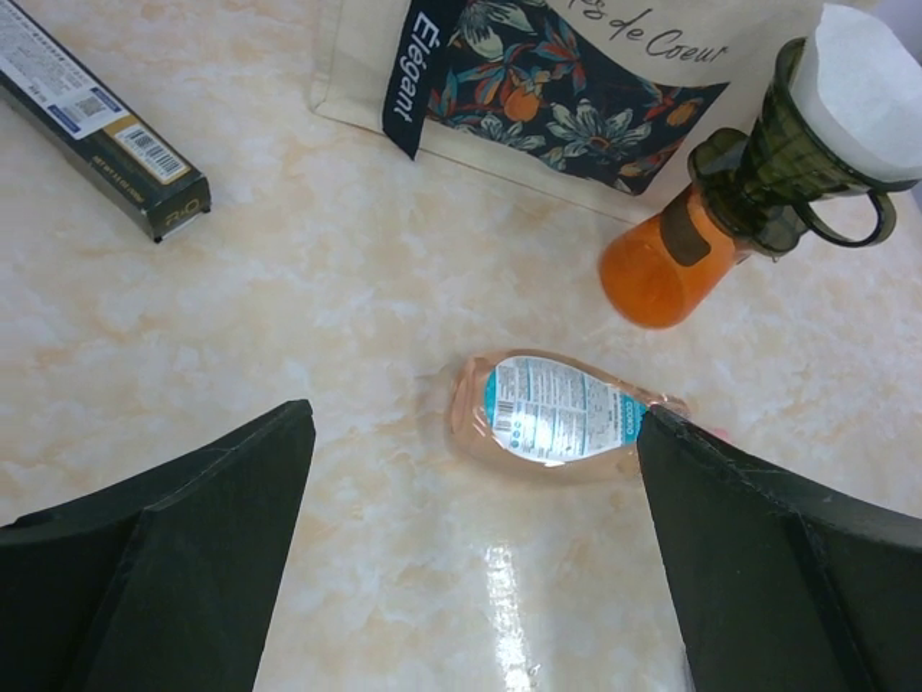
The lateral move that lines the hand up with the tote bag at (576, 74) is 7.0 cm to the right.
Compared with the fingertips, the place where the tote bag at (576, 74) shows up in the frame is higher.
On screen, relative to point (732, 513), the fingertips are higher.
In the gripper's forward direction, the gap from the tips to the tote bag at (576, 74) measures 30.6 cm.
